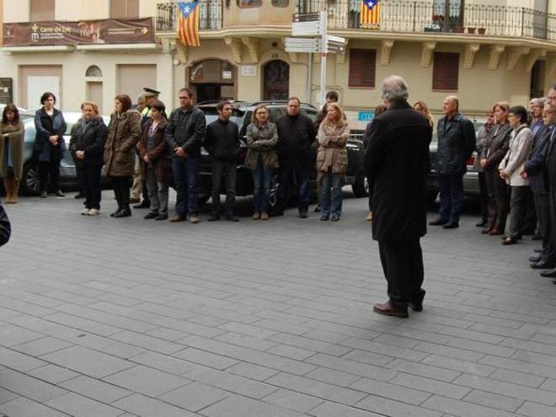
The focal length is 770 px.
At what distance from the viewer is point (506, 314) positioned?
659 cm

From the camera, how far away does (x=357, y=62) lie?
28.8 m

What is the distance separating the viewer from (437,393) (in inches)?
184

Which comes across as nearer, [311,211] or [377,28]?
[311,211]

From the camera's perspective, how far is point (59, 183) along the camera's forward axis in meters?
15.3

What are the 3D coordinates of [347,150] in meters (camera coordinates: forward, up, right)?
(13.68, 1.03, 1.23)

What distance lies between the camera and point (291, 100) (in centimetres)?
1232

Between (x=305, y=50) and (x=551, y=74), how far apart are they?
18.6 meters

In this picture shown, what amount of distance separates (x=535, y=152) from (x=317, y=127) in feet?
14.9

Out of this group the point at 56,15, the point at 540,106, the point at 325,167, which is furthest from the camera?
the point at 56,15

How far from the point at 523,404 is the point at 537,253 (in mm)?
5208

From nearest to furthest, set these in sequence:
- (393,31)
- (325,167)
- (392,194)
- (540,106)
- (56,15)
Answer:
(392,194), (540,106), (325,167), (393,31), (56,15)

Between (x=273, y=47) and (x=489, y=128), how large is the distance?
61.0 ft

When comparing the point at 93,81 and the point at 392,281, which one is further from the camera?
the point at 93,81

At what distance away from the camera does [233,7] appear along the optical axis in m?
28.5

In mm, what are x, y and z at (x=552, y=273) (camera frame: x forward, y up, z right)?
(8050, -684, 2891)

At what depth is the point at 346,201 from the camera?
48.5 ft

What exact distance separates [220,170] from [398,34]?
58.1 feet

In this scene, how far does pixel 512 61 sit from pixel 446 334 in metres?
24.7

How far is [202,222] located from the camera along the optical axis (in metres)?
11.8

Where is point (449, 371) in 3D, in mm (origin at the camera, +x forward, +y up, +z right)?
(5079, -1083, 1135)

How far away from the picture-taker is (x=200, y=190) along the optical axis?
40.9ft

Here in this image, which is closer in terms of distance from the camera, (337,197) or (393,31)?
(337,197)
